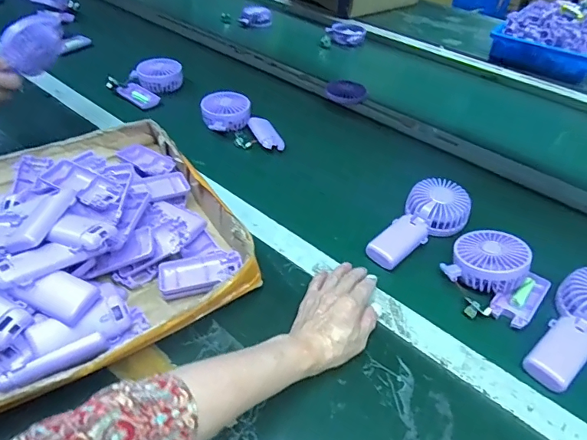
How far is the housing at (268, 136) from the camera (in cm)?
78.8
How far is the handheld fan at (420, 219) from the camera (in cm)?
59.8
